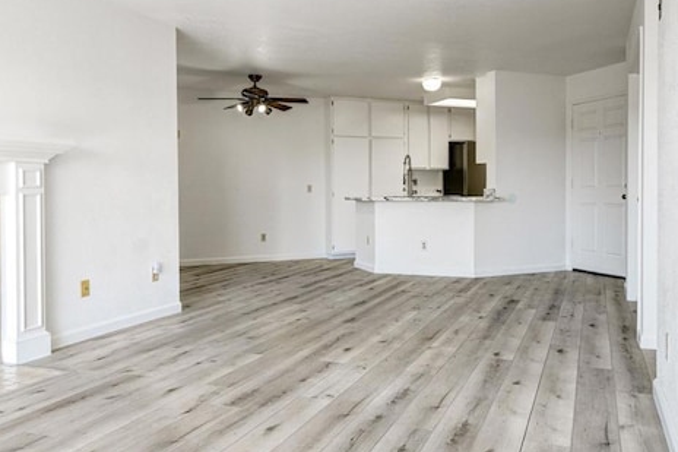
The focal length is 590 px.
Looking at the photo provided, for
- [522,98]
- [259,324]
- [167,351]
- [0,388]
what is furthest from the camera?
[522,98]

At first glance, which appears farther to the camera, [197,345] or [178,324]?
[178,324]

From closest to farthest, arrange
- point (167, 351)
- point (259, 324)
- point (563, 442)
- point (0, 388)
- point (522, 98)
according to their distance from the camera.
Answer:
point (563, 442)
point (0, 388)
point (167, 351)
point (259, 324)
point (522, 98)

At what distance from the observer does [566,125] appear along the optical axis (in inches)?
271

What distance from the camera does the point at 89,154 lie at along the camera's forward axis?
4.16 m

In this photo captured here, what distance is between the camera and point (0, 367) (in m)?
3.49

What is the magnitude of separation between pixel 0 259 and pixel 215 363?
1420 millimetres

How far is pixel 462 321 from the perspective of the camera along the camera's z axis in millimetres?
4335

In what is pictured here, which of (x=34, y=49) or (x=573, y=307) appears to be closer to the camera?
(x=34, y=49)

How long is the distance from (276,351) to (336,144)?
5488 millimetres

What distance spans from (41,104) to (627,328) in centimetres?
411

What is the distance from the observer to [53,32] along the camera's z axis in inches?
153

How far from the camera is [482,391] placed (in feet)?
9.10

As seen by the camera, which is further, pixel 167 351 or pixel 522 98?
pixel 522 98

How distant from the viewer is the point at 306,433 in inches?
92.3

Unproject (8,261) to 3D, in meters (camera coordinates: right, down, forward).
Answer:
(-1.93, 0.21, 3.61)

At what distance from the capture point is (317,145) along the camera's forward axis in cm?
881

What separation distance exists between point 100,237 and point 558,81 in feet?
17.5

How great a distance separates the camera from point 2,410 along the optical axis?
9.12 ft

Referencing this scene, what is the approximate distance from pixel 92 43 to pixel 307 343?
249 centimetres

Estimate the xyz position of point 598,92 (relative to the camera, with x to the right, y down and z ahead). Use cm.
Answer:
(291, -149, 642)

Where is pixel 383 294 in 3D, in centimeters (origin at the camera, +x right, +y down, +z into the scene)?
(43, 66, 559)

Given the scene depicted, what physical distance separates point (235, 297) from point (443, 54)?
3.13 m
